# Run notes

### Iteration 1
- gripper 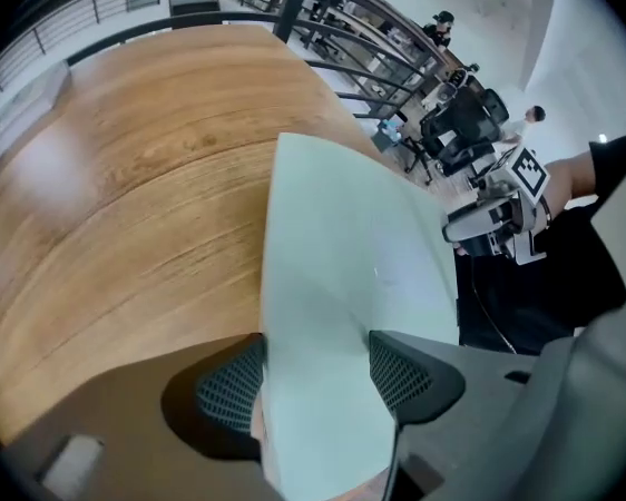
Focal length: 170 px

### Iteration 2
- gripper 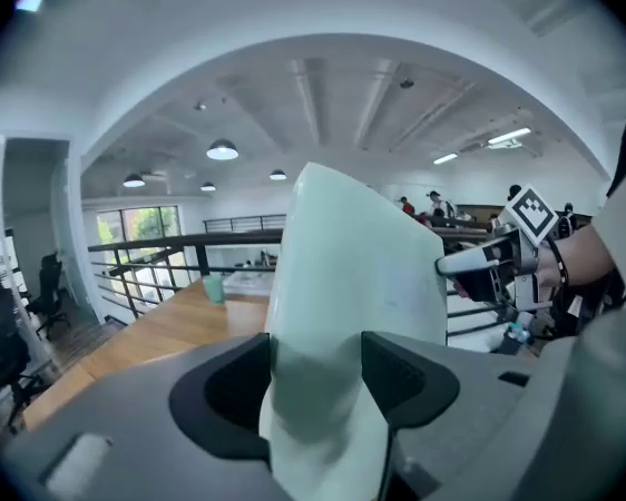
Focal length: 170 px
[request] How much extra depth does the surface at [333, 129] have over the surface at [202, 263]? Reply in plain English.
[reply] The range offset of the surface at [333, 129] beyond the surface at [202, 263] is 352 centimeters.
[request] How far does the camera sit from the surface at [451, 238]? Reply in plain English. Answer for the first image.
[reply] Seen from the camera, the surface at [451, 238] lies at a depth of 20 centimeters.
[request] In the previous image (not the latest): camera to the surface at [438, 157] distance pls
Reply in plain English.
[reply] The surface at [438, 157] appears at a camera distance of 124 centimeters.
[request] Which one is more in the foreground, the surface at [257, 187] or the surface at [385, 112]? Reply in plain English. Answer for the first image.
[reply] Of the surface at [257, 187] and the surface at [385, 112], the lower depth value goes to the surface at [257, 187].
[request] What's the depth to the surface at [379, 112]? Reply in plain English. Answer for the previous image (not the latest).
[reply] Relative to the camera, the surface at [379, 112] sits at a depth of 125 centimeters.
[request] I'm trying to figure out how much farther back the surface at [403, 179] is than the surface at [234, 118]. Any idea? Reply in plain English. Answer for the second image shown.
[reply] The difference in camera distance, the surface at [403, 179] minus the surface at [234, 118], is 248 centimeters.
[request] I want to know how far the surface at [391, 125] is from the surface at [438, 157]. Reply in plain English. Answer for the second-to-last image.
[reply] A string stretched from the surface at [391, 125] to the surface at [438, 157] would measure 58 centimeters.
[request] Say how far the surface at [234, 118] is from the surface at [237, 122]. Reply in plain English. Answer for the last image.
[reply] In the real scene, the surface at [234, 118] and the surface at [237, 122] are separated by 21 centimeters, point to point.
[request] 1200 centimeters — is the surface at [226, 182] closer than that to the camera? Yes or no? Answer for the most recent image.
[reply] Yes
